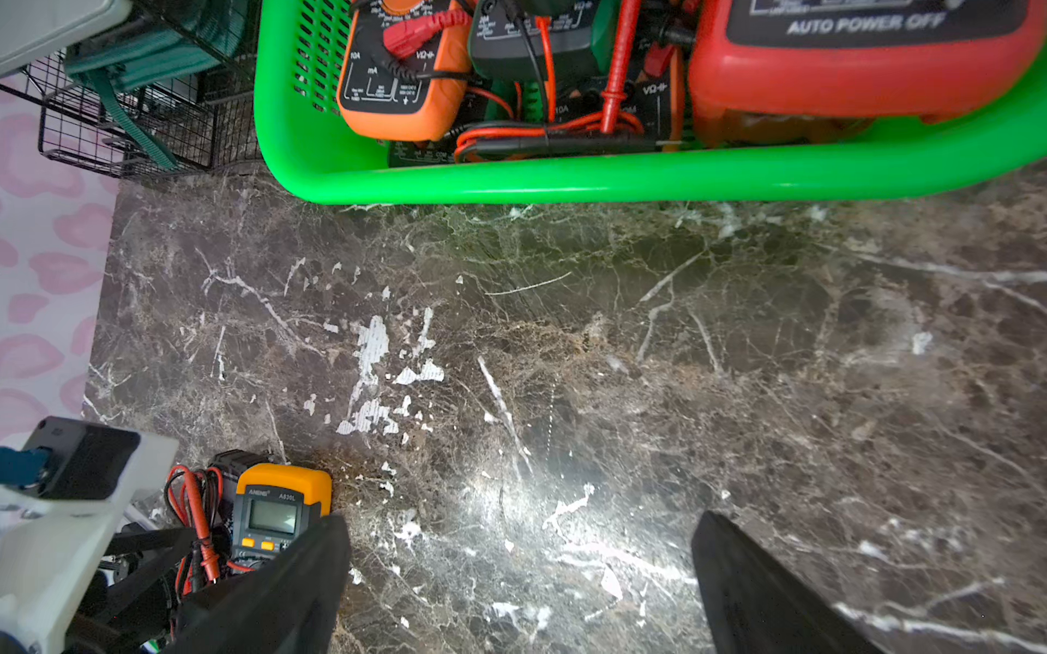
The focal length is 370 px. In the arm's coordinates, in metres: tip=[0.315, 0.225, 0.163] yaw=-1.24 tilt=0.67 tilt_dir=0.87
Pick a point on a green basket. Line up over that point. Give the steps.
Green basket: at (907, 159)
Spot straight below the gripper: (610, 435)
Offset right in the image ≈ 0.105 m
Offset up in the image ≈ 0.100 m
Image right, in the arm's axes = (cos(yaw), sin(yaw)) = (cos(-1.24), sin(-1.24)) = (0.325, -0.946)
Image up, in the arm's axes = (-sin(yaw), cos(yaw)) = (0.946, 0.325)
Move = offset right × image right + offset up × image up = 0.105 × (0.325, -0.946) + 0.100 × (0.946, 0.325) = (0.129, -0.067) m
New position = tip + move = (0.315, 0.225) + (0.129, -0.067) = (0.444, 0.158) m
Distance to move = √(0.129² + (-0.067)²) = 0.145 m
Lined up to begin with (within 0.02 m)? 0.145 ≥ 0.02, so no
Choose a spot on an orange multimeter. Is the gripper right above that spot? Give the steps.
Orange multimeter: at (398, 103)
Spot straight below the gripper: (610, 435)
Offset right in the image ≈ -0.099 m
Offset up in the image ≈ 0.175 m
Image right, in the arm's axes = (cos(yaw), sin(yaw)) = (cos(-1.24), sin(-1.24)) = (0.325, -0.946)
Image up, in the arm's axes = (-sin(yaw), cos(yaw)) = (0.946, 0.325)
Move = offset right × image right + offset up × image up = -0.099 × (0.325, -0.946) + 0.175 × (0.946, 0.325) = (0.133, 0.151) m
New position = tip + move = (0.315, 0.225) + (0.133, 0.151) = (0.448, 0.376) m
Distance to move = √(0.133² + 0.151²) = 0.201 m
Lined up (within 0.02 m)? 0.201 ≥ 0.02, so no
